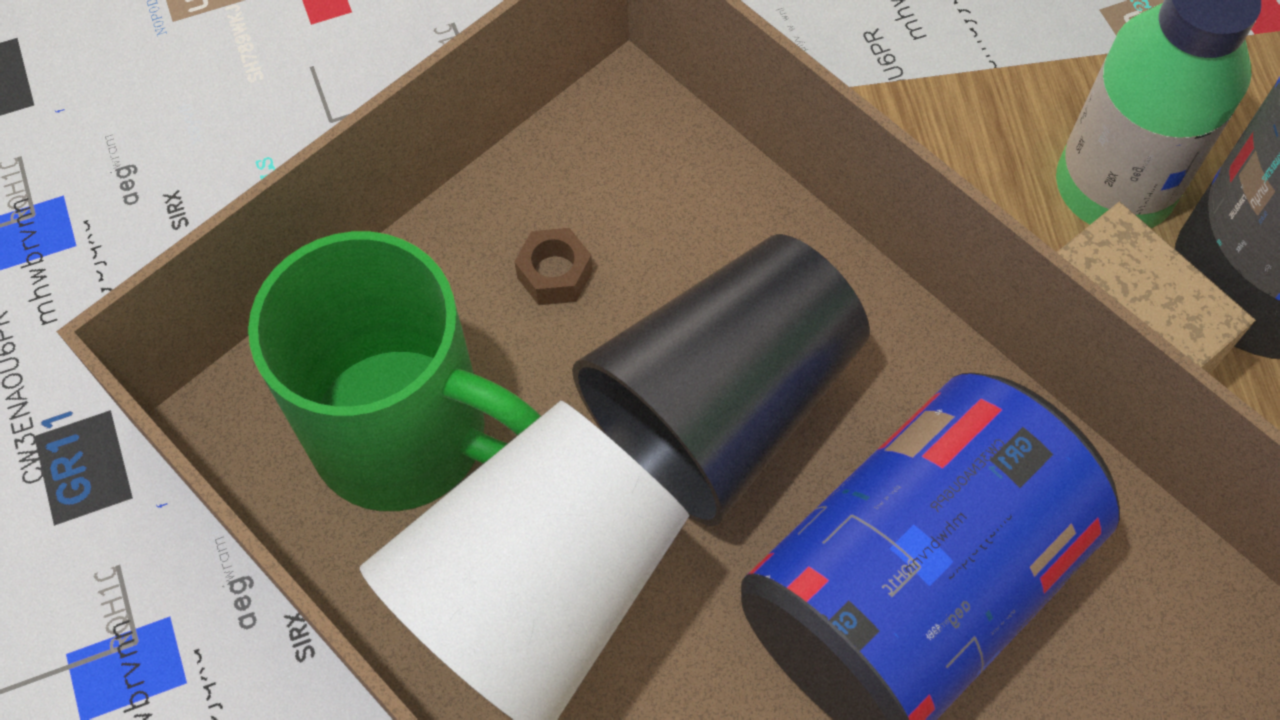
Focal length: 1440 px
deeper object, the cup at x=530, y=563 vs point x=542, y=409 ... point x=542, y=409
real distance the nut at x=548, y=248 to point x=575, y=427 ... 14.6 centimetres
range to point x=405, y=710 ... 42.2 centimetres
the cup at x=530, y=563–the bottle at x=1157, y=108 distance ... 27.3 centimetres
